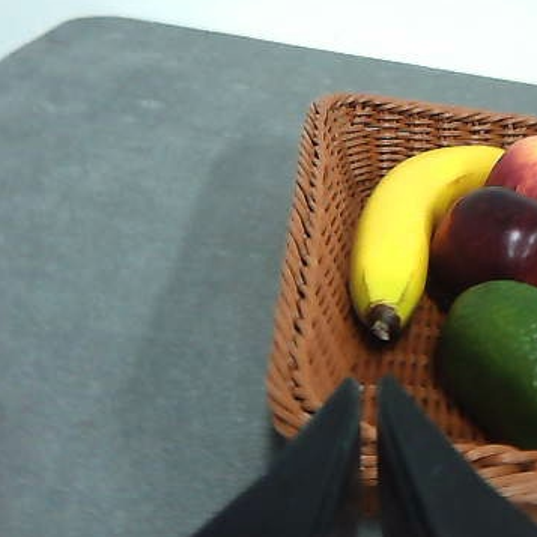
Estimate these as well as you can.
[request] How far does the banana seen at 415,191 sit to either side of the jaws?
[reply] The lateral move that lines the hand up with the banana seen at 415,191 is 0.023 metres to the right.
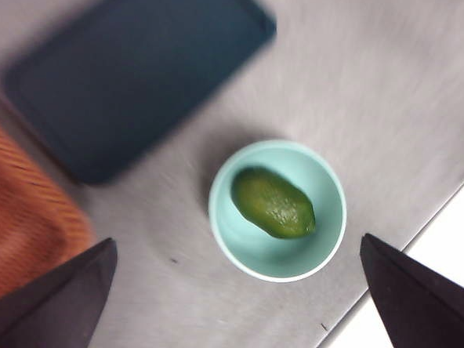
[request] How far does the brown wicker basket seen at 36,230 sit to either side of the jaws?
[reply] The lateral move that lines the hand up with the brown wicker basket seen at 36,230 is 0.194 metres to the left.
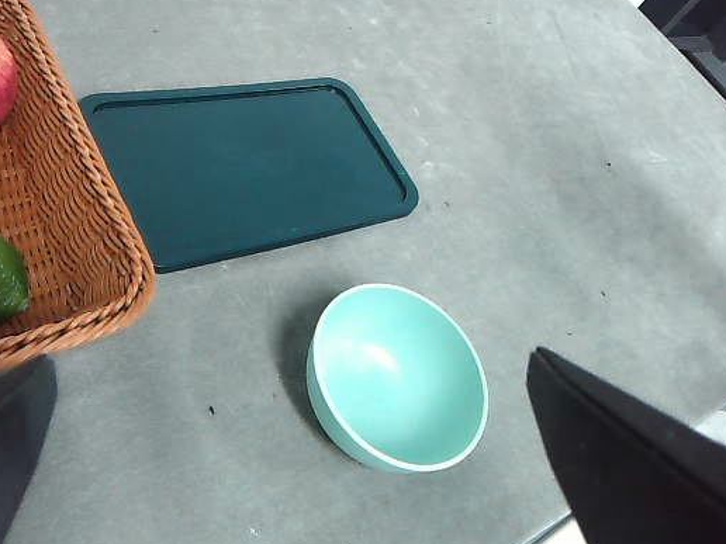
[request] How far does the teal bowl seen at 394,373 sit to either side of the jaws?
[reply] The lateral move that lines the hand up with the teal bowl seen at 394,373 is 0.069 metres to the right.
